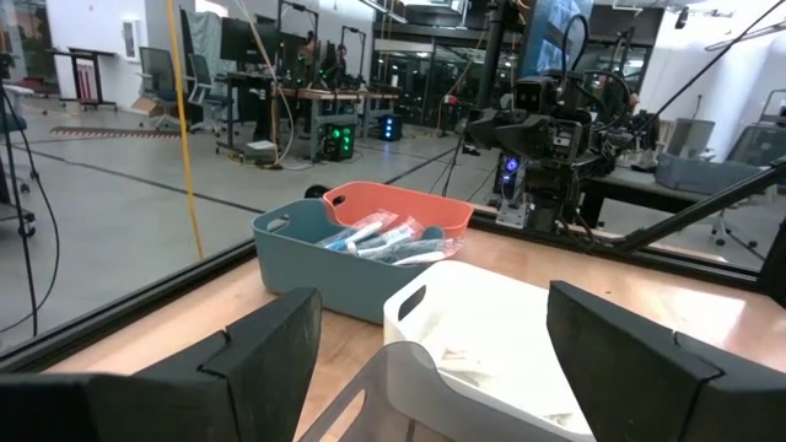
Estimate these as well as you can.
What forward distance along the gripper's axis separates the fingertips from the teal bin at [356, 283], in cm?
25.3 cm
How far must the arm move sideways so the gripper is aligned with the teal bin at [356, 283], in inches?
2.0 in left
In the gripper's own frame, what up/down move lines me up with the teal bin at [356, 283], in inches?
5.2 in down
